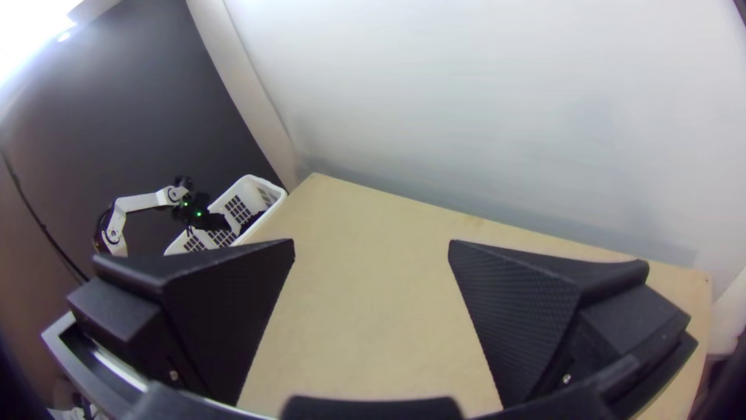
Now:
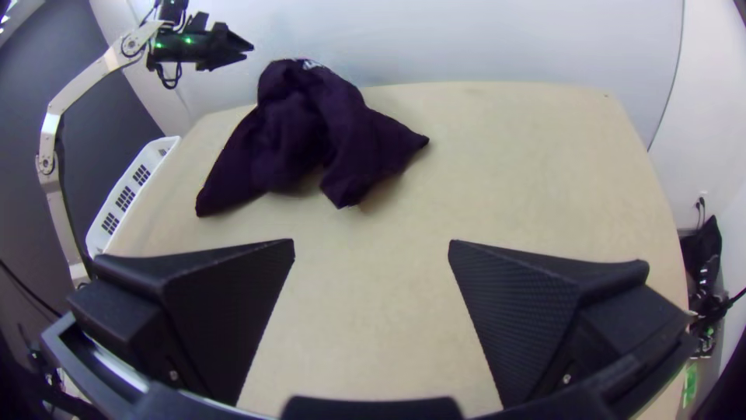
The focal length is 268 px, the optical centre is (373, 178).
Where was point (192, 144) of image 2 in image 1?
[300, 212]
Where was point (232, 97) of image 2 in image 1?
[347, 156]
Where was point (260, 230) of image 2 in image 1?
[382, 379]
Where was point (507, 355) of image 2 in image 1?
on the gripper
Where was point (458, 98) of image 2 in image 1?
hidden
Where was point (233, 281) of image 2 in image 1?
on the gripper
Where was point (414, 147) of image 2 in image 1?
hidden
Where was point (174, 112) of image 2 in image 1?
[277, 141]
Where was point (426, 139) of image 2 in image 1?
hidden
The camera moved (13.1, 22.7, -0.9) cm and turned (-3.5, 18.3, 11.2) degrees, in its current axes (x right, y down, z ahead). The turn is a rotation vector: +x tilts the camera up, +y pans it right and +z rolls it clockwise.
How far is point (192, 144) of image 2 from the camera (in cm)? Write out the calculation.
Match in image 1: (300, 212)
Lens distortion: too large to triangulate
Depth ≈ 68.5 cm
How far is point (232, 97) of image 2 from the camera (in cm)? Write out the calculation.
Match in image 1: (347, 156)
Lens distortion: too large to triangulate
Depth ≈ 90.0 cm
